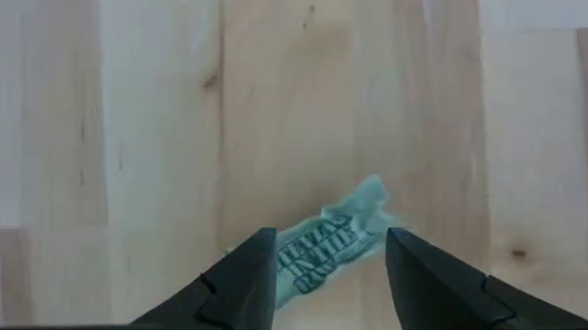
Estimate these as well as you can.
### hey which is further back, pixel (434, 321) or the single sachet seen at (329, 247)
the single sachet seen at (329, 247)

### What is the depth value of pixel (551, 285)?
12.1 cm

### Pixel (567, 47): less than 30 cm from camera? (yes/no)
yes

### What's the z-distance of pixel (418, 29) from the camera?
13.1 cm

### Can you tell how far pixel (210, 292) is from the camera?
6.9 cm

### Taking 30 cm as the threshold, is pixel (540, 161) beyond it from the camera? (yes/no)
no

